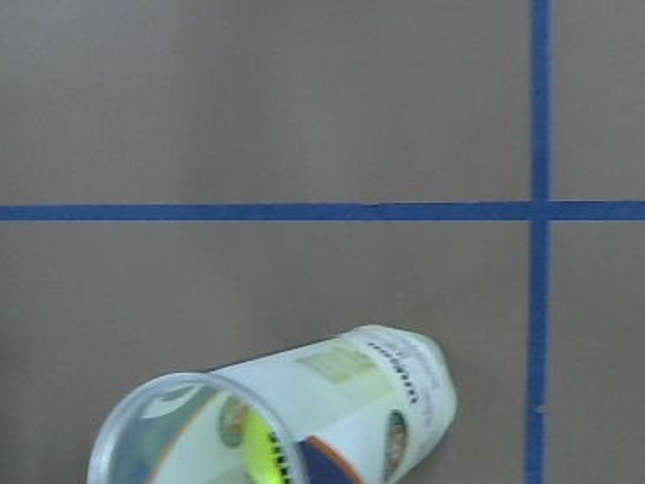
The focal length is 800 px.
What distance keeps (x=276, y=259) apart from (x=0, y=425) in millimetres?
235

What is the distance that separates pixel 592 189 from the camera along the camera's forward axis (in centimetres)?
40.6

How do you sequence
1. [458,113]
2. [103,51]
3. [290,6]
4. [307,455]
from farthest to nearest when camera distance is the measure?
[103,51], [290,6], [458,113], [307,455]

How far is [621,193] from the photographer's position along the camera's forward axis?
15.75 inches

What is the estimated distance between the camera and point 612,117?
40.2cm

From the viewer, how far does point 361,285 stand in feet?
1.49

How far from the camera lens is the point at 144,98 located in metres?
0.51

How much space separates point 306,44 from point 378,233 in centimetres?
12.0

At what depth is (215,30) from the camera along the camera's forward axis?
493 mm

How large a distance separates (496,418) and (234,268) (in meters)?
0.18

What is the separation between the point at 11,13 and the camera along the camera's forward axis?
21.82 inches

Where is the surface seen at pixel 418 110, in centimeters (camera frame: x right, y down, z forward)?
(5.4, -7.3, 44.2)

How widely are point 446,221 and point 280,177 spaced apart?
0.343 feet

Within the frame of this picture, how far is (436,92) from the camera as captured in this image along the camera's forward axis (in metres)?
0.44

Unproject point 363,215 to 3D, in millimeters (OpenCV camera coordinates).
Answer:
(23, -15, 455)

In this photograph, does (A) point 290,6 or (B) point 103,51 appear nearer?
(A) point 290,6

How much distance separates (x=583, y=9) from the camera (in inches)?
16.06

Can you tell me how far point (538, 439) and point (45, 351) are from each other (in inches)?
12.71

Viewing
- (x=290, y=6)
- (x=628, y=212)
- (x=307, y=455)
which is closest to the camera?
(x=307, y=455)

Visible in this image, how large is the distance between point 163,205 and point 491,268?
0.687ft

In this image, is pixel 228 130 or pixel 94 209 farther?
pixel 94 209

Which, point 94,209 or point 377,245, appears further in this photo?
point 94,209

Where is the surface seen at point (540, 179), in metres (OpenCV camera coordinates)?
(0.115, -0.033, 0.416)
